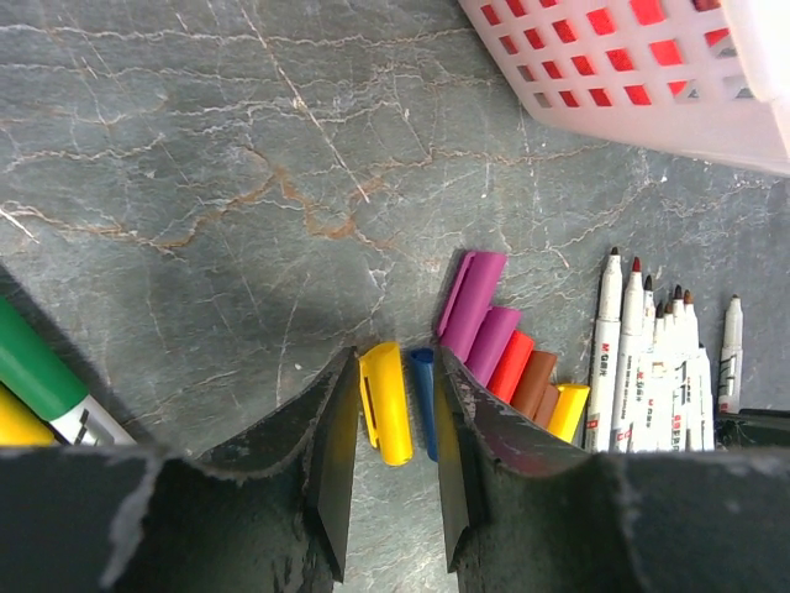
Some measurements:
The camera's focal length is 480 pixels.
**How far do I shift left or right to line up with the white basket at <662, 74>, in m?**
Probably 0.061 m to the right.

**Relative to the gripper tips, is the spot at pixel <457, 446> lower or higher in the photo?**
In the photo, the spot at pixel <457, 446> appears lower than the gripper tips.

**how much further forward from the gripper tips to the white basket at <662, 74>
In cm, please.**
2.7 cm.

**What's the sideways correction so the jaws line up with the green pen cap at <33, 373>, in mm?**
81 mm to the left, roughly.

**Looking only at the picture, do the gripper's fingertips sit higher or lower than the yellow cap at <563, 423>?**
The gripper's fingertips are higher in the picture.

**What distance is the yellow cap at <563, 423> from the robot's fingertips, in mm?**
About 95 mm.

